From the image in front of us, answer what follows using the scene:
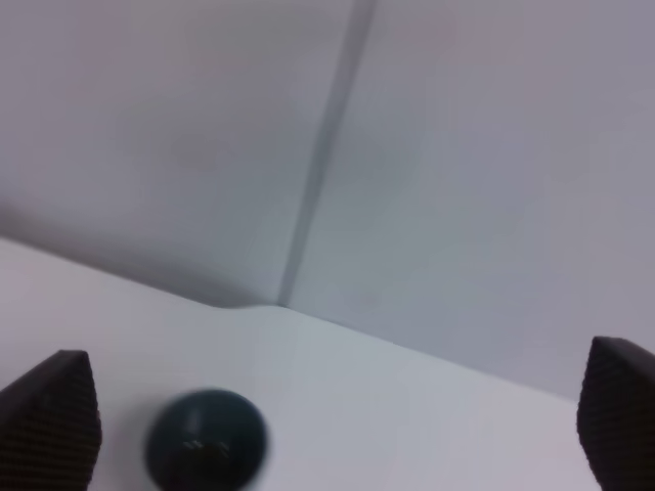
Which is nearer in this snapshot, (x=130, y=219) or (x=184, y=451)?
(x=184, y=451)

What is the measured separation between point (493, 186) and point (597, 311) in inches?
5.32

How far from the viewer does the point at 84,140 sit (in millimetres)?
499

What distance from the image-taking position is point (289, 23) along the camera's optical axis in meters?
0.407

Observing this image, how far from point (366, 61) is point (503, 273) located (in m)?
0.194

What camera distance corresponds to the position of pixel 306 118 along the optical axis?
0.436 metres

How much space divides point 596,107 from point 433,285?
18.3 centimetres

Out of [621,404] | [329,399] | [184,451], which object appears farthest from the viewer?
[329,399]

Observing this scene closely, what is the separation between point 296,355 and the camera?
502 mm

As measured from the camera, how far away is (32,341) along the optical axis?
46.1 centimetres

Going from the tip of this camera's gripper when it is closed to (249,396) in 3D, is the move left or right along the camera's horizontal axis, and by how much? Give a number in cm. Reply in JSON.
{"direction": "left", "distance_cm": 6.2}

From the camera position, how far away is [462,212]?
1.497ft

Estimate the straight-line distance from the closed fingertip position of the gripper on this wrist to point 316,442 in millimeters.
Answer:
345

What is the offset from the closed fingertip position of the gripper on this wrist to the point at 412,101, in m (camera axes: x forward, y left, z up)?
(0.293, -0.054, 0.129)

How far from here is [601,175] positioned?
16.36 inches

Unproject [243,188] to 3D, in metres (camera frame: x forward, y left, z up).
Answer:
(0.490, 0.065, 0.048)

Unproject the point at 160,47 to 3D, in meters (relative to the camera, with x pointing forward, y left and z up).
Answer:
(0.429, 0.114, 0.139)

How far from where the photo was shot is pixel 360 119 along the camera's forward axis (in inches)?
16.87

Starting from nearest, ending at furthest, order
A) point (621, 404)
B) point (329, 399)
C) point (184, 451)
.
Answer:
1. point (621, 404)
2. point (184, 451)
3. point (329, 399)

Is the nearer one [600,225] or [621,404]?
[621,404]

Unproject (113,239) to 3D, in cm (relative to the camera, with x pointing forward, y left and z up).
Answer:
(56.4, 19.3, 0.9)

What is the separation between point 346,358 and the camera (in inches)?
20.11

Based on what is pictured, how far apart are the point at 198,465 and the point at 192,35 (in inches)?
10.92

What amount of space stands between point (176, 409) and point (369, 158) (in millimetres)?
216

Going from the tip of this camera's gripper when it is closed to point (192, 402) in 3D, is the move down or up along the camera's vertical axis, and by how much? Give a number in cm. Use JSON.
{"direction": "down", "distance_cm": 6.1}

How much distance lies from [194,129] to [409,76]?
0.541 feet
